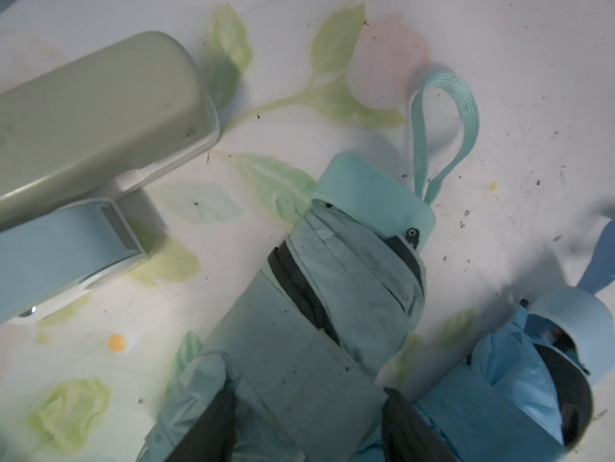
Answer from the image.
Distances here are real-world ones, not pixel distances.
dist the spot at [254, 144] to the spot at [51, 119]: 7.0 centimeters
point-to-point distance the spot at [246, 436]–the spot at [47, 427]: 11.2 centimeters
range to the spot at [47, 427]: 11.7 centimeters
